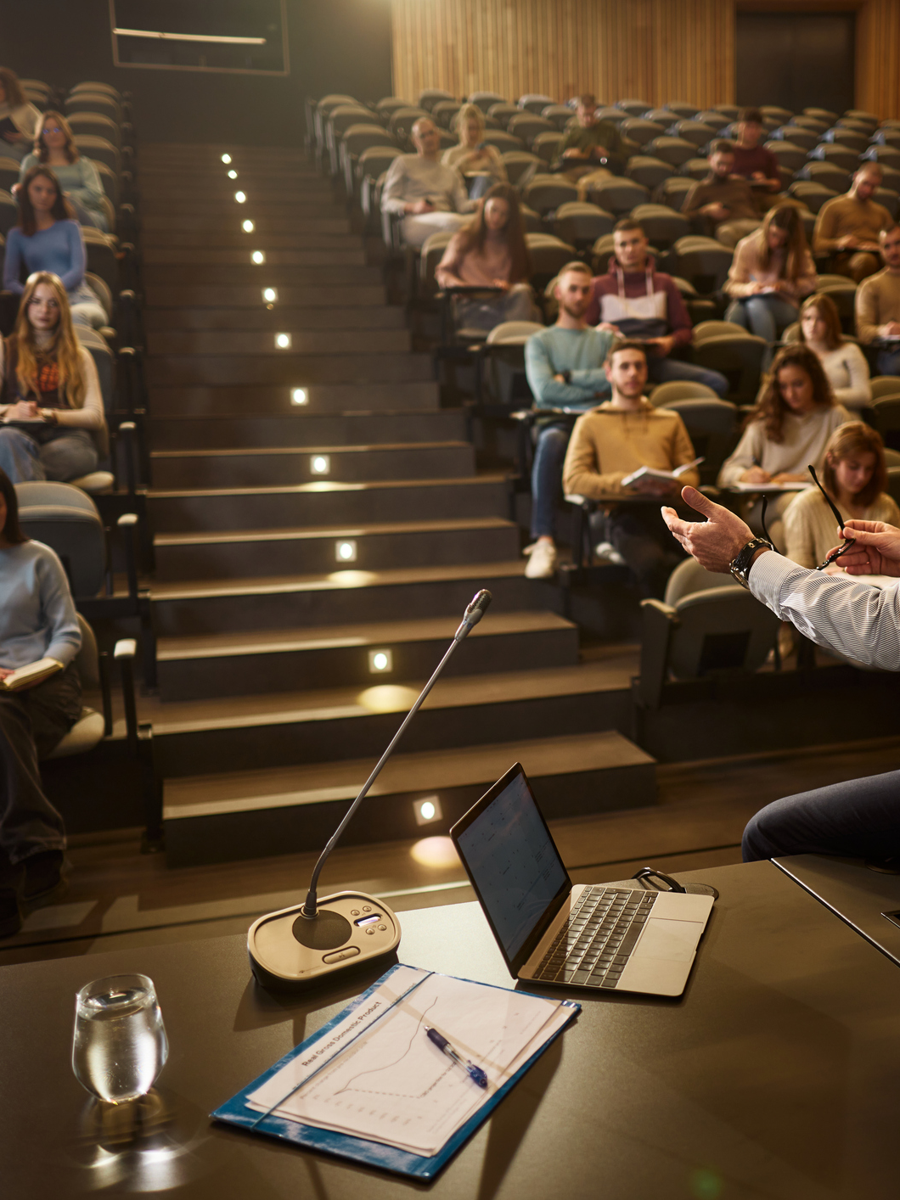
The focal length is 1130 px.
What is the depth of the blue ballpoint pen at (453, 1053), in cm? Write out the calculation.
Edges: (426, 1027), (488, 1086)
True size across the line of sight: about 7.2 cm
Apparent size = sqrt((488 - 426)^2 + (1086 - 1027)^2) = 86 px
Depth = focal length * true size / apparent size = 1130 * 7.2 / 86 = 94.6 cm
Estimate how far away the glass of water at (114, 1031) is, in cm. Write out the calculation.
Edges: (119, 974), (119, 1103)
True size across the line of sight: about 10.3 cm
Apparent size = 1103 - 974 = 129 px
Depth = focal length * true size / apparent size = 1130 * 10.3 / 129 = 90.2 cm
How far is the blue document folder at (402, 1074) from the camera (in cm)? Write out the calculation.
Edges: (215, 1118), (579, 1005)
True size across the line of sight: about 29.4 cm
Apparent size = sqrt((579 - 215)^2 + (1118 - 1005)^2) = 381 px
Depth = focal length * true size / apparent size = 1130 * 29.4 / 381 = 87.2 cm
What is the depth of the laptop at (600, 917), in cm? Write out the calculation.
Edges: (453, 827), (688, 979)
True size across the line of sight: about 28.5 cm
Apparent size = sqrt((688 - 453)^2 + (979 - 827)^2) = 280 px
Depth = focal length * true size / apparent size = 1130 * 28.5 / 280 = 115.0 cm
